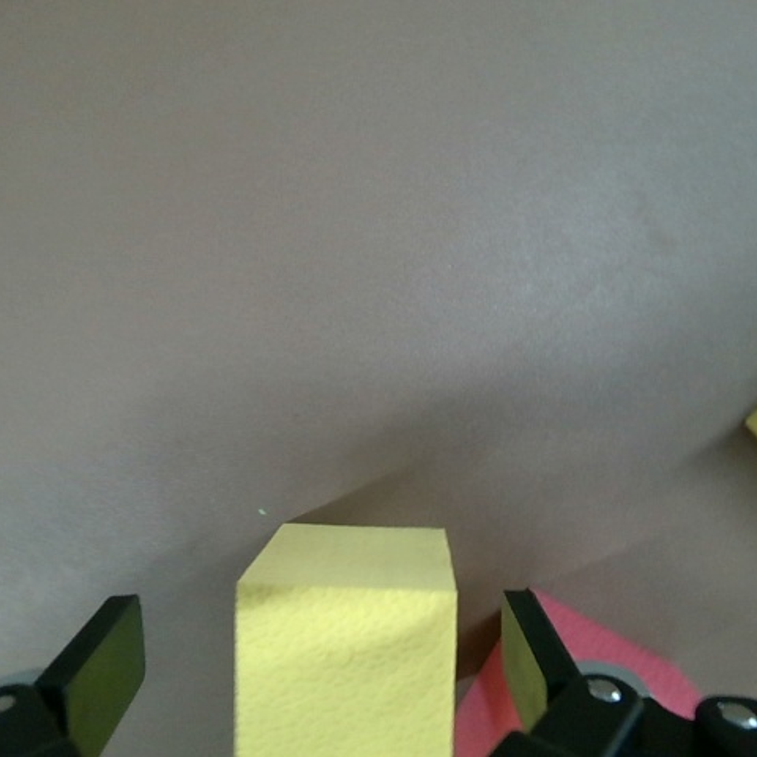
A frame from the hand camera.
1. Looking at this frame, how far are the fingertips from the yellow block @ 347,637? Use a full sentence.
From the fingertips, the distance to the yellow block @ 347,637 comes to 0.5 inches.
